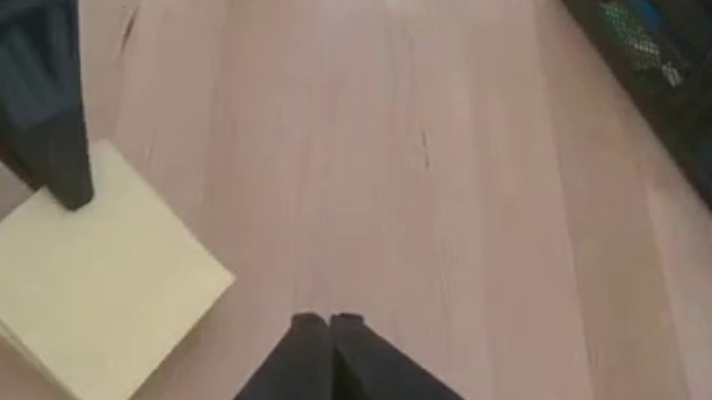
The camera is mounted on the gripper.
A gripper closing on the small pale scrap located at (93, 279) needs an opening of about 8 centimeters.
